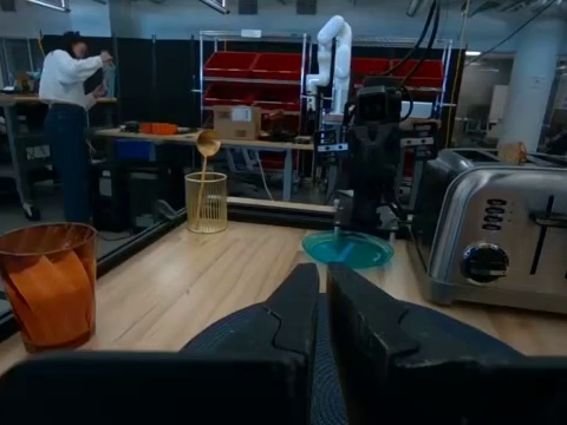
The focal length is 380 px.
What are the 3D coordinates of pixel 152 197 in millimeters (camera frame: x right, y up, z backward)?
(-1000, 112, -2957)

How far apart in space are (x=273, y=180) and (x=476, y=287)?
328.3 cm

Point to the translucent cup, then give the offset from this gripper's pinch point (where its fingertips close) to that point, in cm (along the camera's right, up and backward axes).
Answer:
[46,283], offset (-23.2, -4.6, -24.8)

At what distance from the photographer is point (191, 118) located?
4411 mm

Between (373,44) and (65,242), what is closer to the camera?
(65,242)

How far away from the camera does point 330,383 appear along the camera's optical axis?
1.139 ft

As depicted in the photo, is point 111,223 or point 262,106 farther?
point 262,106

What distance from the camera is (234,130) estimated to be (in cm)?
285.6

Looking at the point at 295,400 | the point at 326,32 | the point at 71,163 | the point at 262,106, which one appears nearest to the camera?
the point at 295,400

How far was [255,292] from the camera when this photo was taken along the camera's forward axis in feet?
1.700

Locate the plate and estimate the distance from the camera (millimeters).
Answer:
[349,247], 664 millimeters

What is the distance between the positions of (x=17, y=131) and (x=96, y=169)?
2.676 ft

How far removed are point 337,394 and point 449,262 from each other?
0.242 m

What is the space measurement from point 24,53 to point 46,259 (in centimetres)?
563.6

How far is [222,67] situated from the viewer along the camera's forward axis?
4260 millimetres

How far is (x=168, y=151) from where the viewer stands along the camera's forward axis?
327.0cm

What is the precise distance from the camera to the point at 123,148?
3360mm

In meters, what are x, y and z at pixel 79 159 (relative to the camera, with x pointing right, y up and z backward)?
(-1.516, 0.391, -2.874)

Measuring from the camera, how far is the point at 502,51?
14.487 ft
